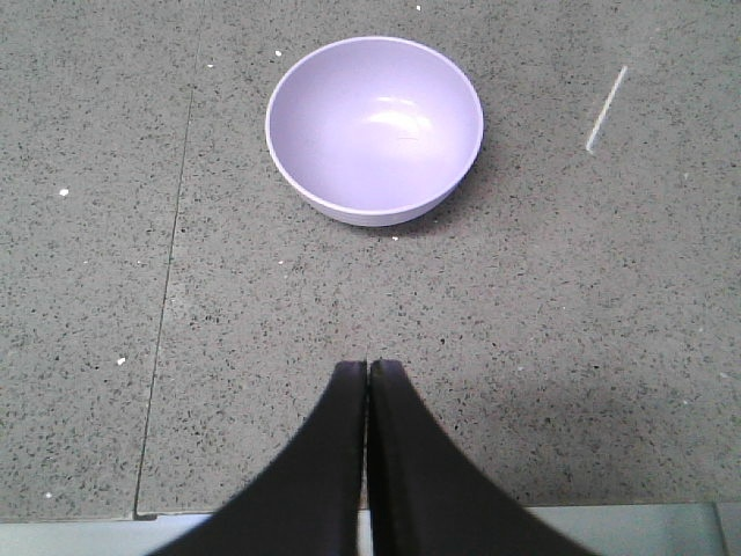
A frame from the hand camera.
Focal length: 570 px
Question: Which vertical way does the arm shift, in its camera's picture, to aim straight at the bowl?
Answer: Up.

